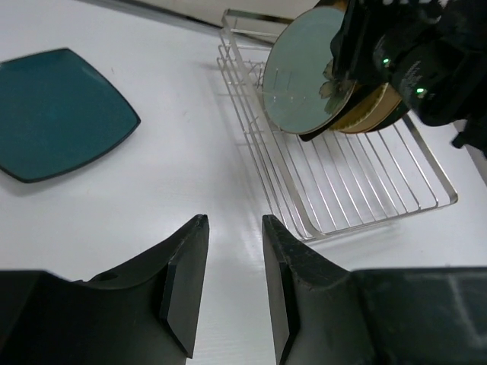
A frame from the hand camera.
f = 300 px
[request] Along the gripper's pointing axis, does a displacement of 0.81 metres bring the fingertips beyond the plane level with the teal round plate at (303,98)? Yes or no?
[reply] Yes.
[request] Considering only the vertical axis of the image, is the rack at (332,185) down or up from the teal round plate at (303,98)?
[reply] down
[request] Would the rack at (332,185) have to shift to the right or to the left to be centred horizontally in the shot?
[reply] left
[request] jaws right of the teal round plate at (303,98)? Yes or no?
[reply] No.
